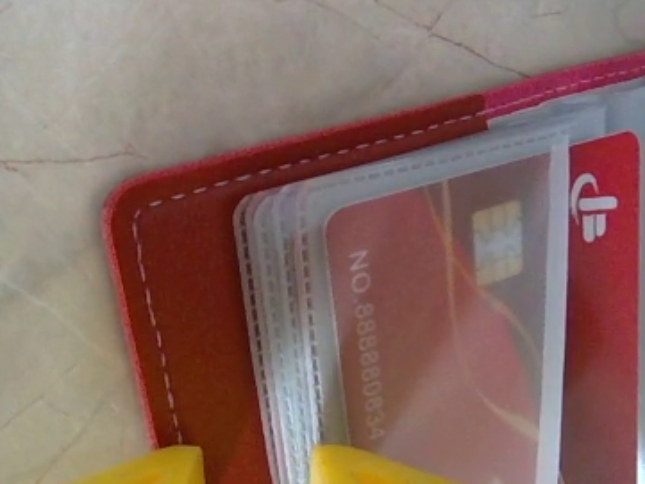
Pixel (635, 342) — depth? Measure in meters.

0.117 meters

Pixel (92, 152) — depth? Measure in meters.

0.079 meters

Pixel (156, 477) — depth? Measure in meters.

0.079 meters

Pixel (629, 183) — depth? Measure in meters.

0.107 meters

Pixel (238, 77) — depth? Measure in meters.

0.088 meters

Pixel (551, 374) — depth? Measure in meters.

0.114 meters

